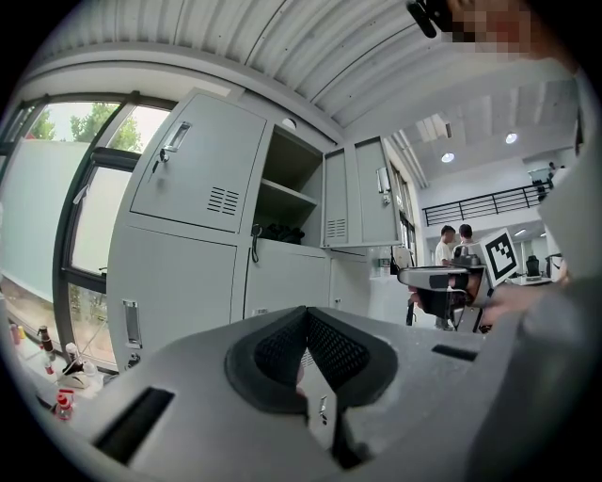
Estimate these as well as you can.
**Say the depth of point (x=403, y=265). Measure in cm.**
It's roughly 189.1 cm from the lens.

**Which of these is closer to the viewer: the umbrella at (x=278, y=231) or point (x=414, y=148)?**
The closer one is the umbrella at (x=278, y=231).

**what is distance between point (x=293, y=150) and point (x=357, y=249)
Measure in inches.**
The distance is about 20.4 in.

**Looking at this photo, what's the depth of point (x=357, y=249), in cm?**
The depth is 61.4 cm.

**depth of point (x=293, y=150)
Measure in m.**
I'd say 0.547 m.

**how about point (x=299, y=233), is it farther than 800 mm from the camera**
no

